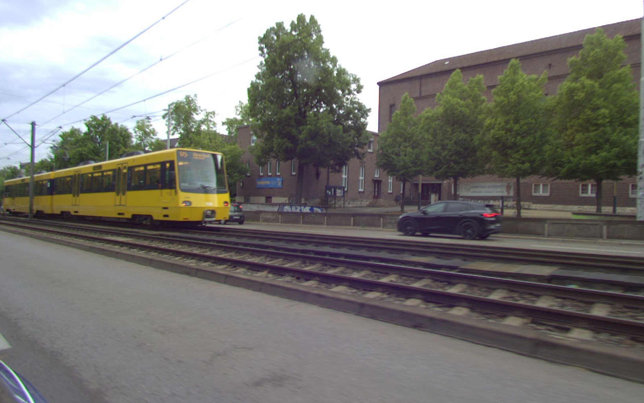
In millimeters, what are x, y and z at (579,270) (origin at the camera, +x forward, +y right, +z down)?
(7176, 4796, 1247)

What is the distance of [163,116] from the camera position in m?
50.4

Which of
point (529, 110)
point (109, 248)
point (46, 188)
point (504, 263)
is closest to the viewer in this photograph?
point (504, 263)

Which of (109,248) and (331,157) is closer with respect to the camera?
(109,248)

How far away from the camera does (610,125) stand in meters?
22.0

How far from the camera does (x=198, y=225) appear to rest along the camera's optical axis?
18186mm

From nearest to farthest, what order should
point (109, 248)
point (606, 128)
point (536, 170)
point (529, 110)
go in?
point (109, 248), point (606, 128), point (536, 170), point (529, 110)

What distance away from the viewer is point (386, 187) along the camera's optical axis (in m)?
47.4

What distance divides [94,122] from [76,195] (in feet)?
166

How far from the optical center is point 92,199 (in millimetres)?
23251

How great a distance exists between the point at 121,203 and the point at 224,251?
1178cm

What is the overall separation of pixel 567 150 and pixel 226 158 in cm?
2005

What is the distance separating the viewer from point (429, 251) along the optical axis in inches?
428

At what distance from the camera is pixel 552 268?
6.70 meters

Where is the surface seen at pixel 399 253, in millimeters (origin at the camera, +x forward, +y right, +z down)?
(9756, 1925, 1258)

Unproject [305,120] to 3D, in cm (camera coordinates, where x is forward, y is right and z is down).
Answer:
(2973, -124, -595)

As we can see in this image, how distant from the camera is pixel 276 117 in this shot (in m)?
29.7

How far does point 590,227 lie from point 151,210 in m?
18.6

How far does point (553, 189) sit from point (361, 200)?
66.9 feet

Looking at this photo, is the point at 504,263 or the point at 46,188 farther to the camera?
the point at 46,188

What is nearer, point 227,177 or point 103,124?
point 227,177

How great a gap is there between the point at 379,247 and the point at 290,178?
27442mm

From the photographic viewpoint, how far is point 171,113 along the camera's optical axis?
50.7m
